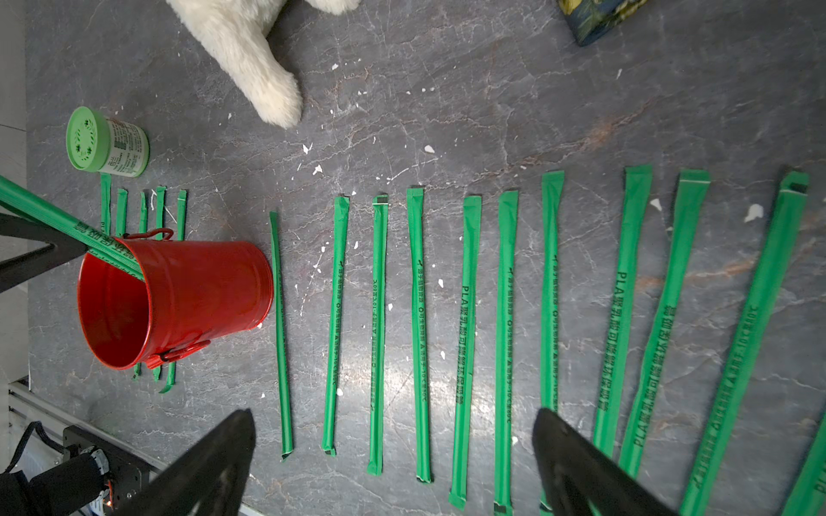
Straight-line range from the fingertips to the green-lidded jar at (105, 143): 440 mm.
